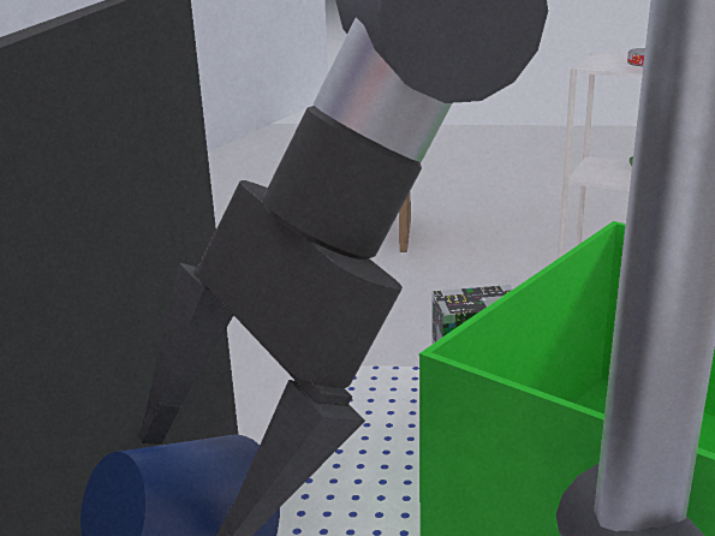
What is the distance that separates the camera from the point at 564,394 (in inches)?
40.45

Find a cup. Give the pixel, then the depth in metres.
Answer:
[172,512], 0.442 metres

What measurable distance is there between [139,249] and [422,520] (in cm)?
37.7

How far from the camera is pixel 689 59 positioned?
0.428m

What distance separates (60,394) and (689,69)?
20.07 inches

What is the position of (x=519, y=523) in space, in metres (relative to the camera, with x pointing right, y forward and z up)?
(0.142, 0.749, -0.224)

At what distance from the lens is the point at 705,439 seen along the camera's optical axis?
984 mm

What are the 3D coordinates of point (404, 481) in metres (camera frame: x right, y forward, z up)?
(0.051, 0.945, -0.233)

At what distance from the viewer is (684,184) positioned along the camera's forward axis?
0.451 metres

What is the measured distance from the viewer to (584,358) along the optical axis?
1051mm

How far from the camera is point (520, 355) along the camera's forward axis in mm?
906

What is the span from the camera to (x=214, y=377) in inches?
44.27

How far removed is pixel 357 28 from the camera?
408mm

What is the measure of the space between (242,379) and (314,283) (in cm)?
233.1
